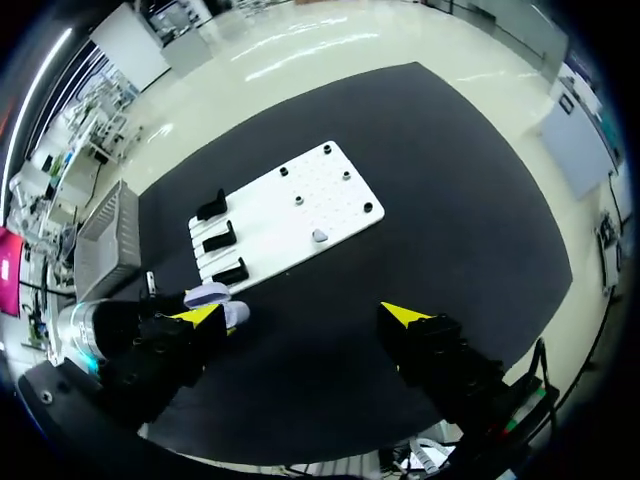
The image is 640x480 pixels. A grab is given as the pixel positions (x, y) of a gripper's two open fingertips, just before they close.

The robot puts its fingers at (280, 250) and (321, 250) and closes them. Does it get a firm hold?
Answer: No

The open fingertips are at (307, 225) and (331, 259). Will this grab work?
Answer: Yes

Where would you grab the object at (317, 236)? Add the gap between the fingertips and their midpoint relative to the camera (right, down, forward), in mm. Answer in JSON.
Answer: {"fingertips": [[310, 246], [334, 234]], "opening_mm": 36, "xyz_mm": [19, 9, 279]}

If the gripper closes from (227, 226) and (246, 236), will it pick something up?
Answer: Yes

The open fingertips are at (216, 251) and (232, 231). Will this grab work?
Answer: No

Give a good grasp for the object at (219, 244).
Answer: [[221, 230], [227, 253]]

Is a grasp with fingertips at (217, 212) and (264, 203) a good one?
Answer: No

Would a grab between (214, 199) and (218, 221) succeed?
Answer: Yes

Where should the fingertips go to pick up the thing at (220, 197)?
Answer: [[214, 197], [223, 221]]

